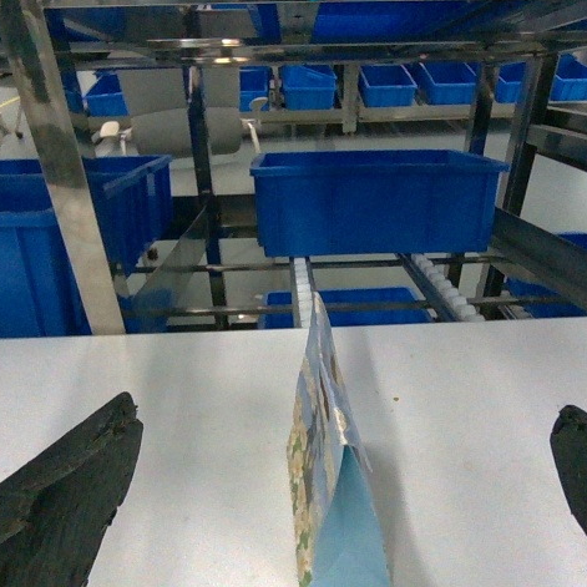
<question>Find: distance between gripper tips and the gift bag. Give it in centimetres. A rough figure will do.</question>
<answer>19 cm from the fingertips.</answer>
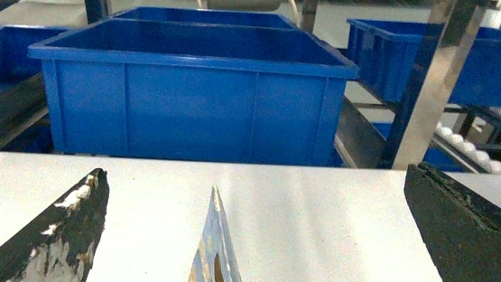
<question>Find: distance between gripper tips and the large blue bin located at column 140, row 89. Give it in centimetres. A rough figure will do.</question>
<answer>44 cm from the fingertips.</answer>
